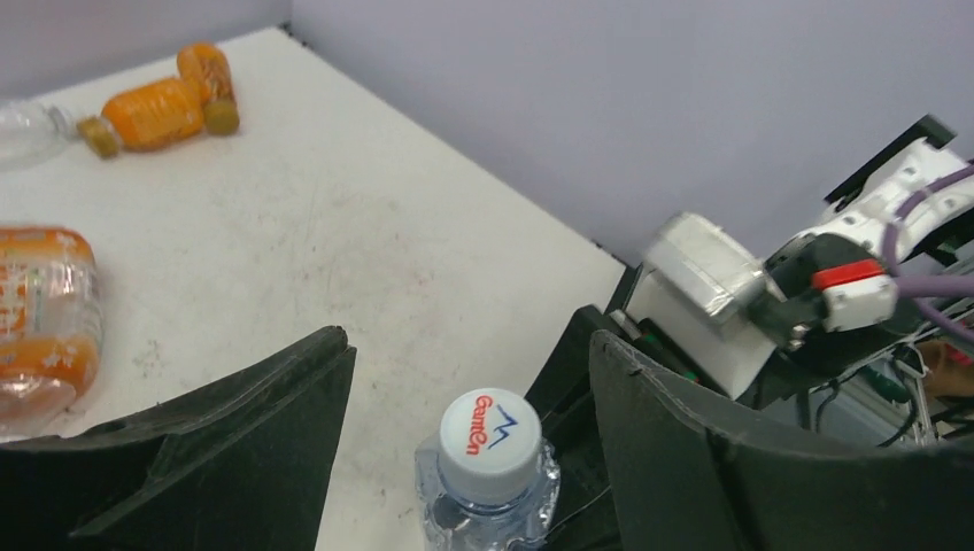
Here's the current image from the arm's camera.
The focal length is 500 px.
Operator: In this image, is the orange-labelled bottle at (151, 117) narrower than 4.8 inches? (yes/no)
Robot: yes
